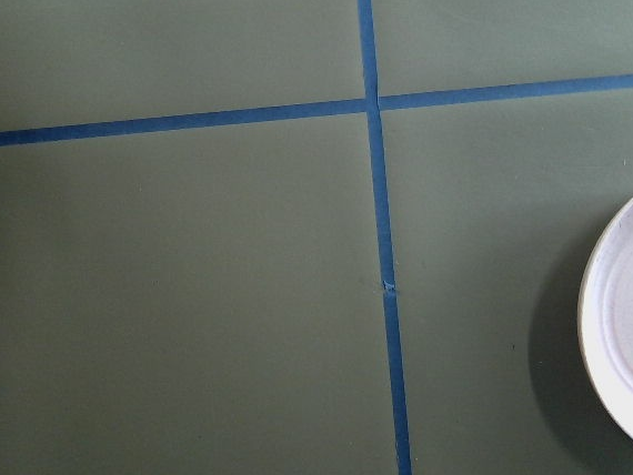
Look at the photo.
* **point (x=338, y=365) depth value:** 38 cm.
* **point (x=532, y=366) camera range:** 38 cm.
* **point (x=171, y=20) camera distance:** 37 cm.
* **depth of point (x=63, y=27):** 37 cm.
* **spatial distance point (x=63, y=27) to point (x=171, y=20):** 8 cm.
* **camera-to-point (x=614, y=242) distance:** 36 cm.
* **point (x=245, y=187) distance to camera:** 38 cm.
